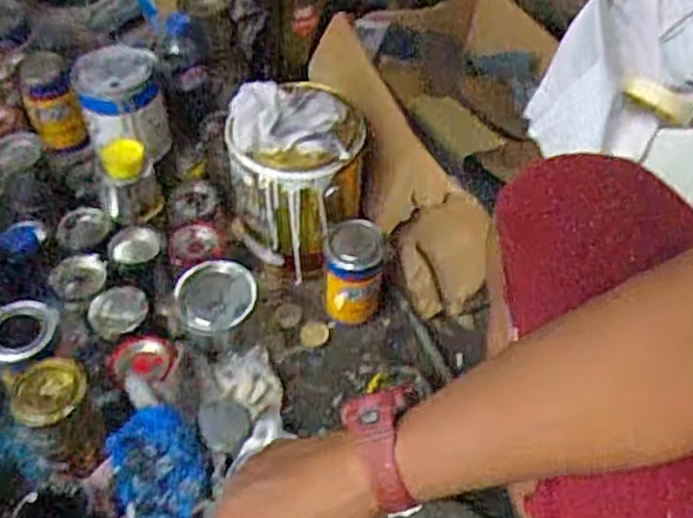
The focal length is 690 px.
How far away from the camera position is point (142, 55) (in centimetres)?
92.8

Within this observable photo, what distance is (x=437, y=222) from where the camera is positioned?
851 mm

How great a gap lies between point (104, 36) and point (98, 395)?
0.84 meters

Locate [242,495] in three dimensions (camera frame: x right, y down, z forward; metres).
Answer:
(-0.068, 0.155, 0.451)

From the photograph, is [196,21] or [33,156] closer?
[33,156]

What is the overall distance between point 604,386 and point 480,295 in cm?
52.3

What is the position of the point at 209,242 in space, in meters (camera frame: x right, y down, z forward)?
(-0.175, -0.020, 0.886)

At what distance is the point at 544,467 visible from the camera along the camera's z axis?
0.38m

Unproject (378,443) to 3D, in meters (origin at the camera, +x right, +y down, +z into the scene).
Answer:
(0.019, 0.113, 0.420)

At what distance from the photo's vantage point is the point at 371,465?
416 mm

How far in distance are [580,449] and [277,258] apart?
592 millimetres

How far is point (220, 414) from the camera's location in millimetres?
784

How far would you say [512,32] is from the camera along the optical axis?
1.12 m

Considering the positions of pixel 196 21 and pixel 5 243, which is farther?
pixel 196 21

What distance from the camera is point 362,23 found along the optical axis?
1.01 metres

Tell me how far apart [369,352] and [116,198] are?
0.38 metres

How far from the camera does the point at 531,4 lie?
1084 mm

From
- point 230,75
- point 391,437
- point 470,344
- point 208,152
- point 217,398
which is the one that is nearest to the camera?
point 391,437

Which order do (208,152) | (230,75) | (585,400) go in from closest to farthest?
(585,400) < (208,152) < (230,75)

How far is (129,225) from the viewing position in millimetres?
907

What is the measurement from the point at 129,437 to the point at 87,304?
0.18m

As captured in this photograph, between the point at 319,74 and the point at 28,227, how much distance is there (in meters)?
0.49
